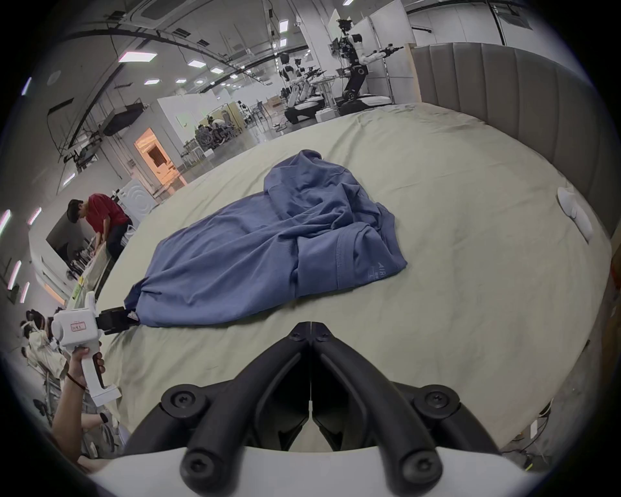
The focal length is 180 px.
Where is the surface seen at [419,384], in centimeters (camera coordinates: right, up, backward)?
(9.4, -11.7, -11.2)

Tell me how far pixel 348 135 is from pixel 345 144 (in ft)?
0.28

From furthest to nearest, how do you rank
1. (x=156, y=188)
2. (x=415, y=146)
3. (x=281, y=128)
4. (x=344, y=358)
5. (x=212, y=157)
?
(x=156, y=188), (x=212, y=157), (x=281, y=128), (x=415, y=146), (x=344, y=358)

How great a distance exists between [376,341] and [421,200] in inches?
8.57

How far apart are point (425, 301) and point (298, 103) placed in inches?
168.44

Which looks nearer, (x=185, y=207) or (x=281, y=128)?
(x=185, y=207)

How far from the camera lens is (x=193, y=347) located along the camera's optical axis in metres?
0.20

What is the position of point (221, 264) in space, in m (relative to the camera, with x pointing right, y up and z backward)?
(-0.144, -0.024, -0.276)

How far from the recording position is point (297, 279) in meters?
0.21

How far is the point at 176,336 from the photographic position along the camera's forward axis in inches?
8.58

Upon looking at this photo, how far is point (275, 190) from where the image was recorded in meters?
0.33

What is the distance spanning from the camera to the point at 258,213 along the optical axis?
347 mm

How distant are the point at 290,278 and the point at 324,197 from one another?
0.15 metres

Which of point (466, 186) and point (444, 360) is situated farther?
point (466, 186)

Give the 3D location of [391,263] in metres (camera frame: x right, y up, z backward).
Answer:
(0.089, -0.016, -0.190)

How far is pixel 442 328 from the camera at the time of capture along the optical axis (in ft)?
0.45

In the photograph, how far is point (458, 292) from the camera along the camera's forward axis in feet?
0.49

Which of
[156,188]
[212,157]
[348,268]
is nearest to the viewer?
[348,268]

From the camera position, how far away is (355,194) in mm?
248

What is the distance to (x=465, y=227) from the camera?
0.19 m

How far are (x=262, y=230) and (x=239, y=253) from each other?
51mm

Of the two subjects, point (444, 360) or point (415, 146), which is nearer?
point (444, 360)

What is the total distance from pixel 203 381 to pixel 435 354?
259 millimetres
